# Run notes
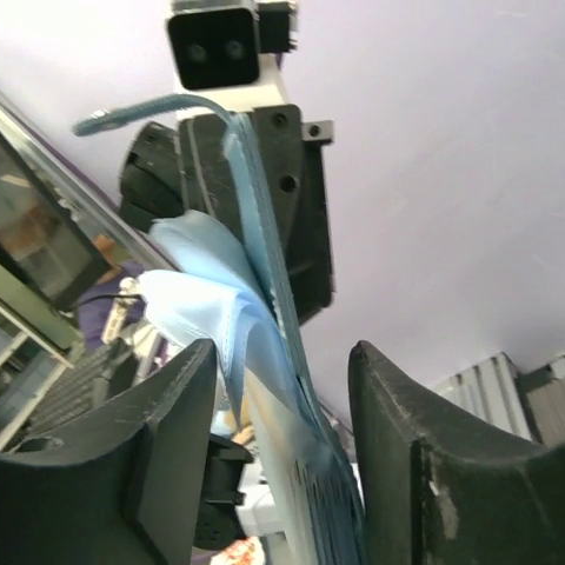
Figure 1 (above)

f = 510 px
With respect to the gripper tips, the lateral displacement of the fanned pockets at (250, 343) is 0.8 cm left.
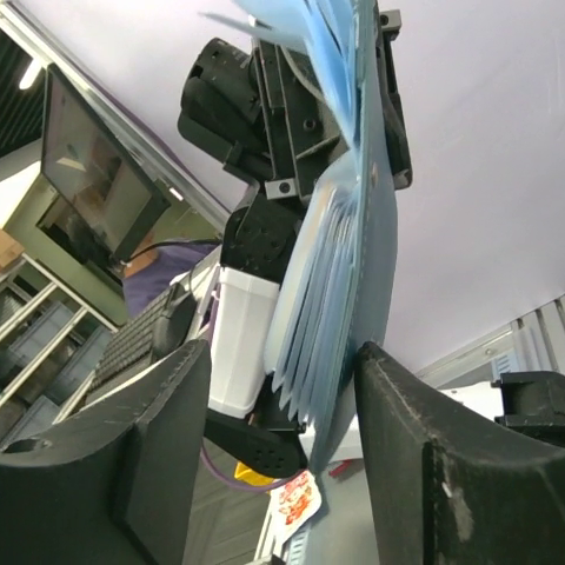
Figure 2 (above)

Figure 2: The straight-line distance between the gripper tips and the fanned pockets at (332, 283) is 2.9 cm.
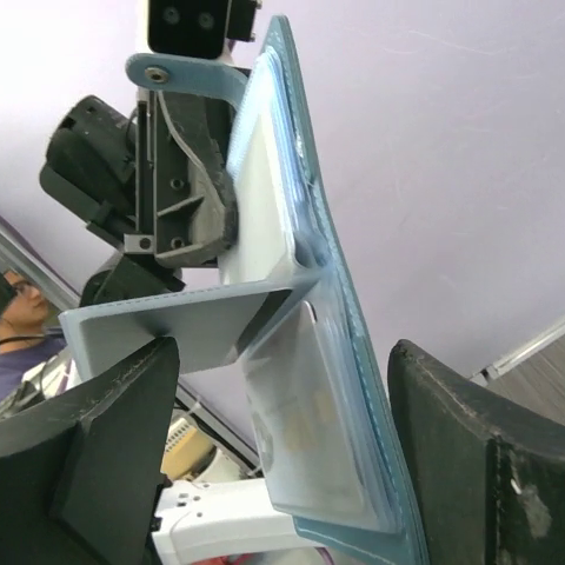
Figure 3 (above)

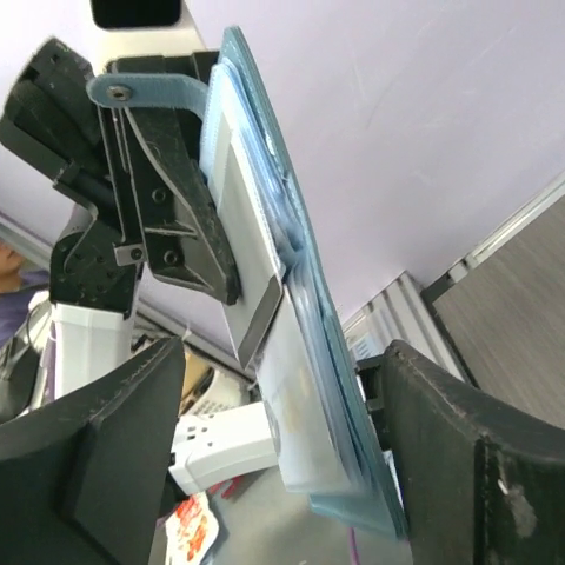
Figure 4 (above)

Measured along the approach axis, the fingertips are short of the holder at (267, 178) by 3.9 cm.
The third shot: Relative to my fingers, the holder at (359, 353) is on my right.
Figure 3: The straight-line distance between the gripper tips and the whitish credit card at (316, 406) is 2.3 cm.
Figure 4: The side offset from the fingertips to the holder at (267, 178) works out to 0.3 cm left.
